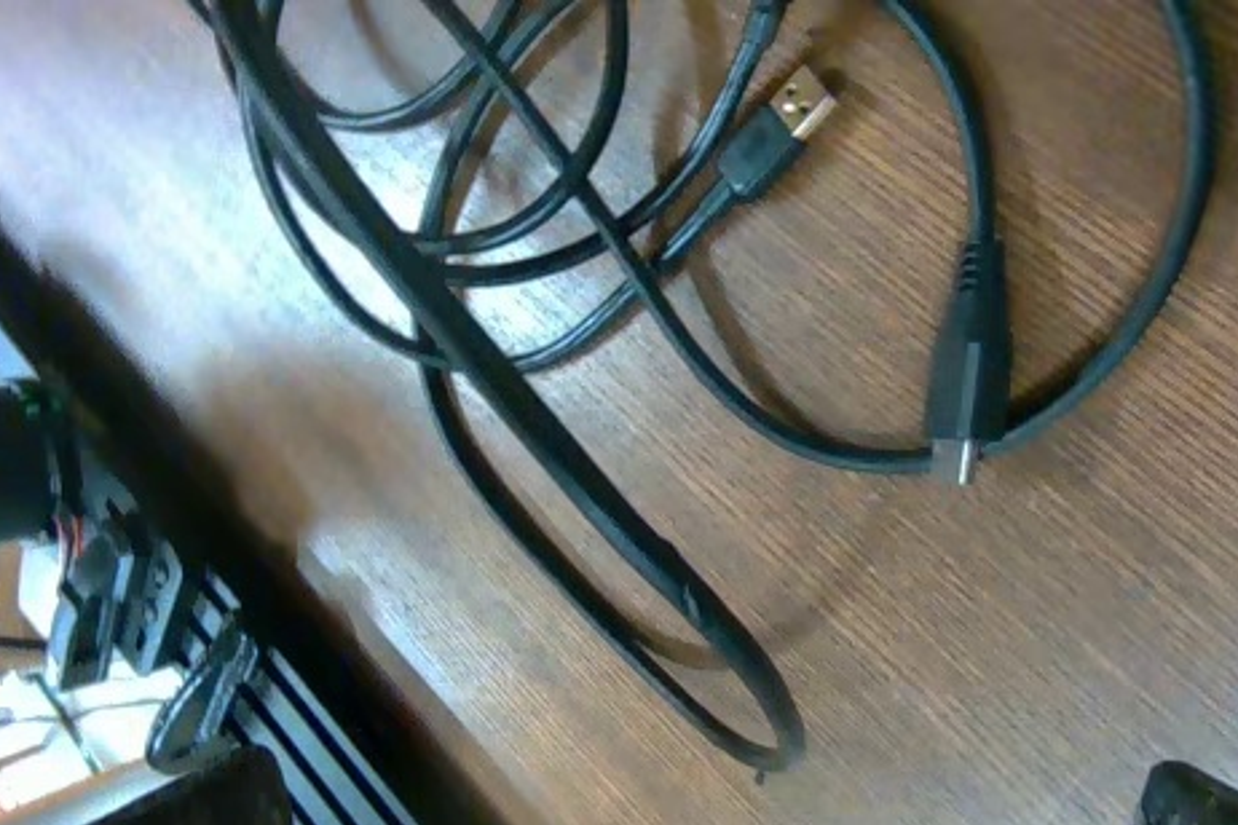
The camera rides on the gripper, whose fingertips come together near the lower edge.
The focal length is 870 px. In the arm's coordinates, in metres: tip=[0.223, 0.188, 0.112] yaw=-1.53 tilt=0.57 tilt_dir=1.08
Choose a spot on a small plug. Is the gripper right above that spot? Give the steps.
Small plug: at (974, 346)
Where the gripper would land: (976, 562)
Error right in the picture ≈ 0.001 m
Error up in the picture ≈ 0.050 m
Picture right, in the arm's axes = (cos(yaw), sin(yaw)) = (cos(-1.53), sin(-1.53)) = (0.041, -0.999)
Picture up, in the arm's axes = (-sin(yaw), cos(yaw)) = (0.999, 0.041)
Move = error right × picture right + error up × picture up = 0.001 × (0.041, -0.999) + 0.050 × (0.999, 0.041) = (0.050, 0.001) m
New position = tip + move = (0.223, 0.188) + (0.050, 0.001) = (0.273, 0.189) m
Length of the move = √(0.050² + 0.001²) = 0.050 m
Lined up (within 0.02 m)? 0.050 ≥ 0.02, so no
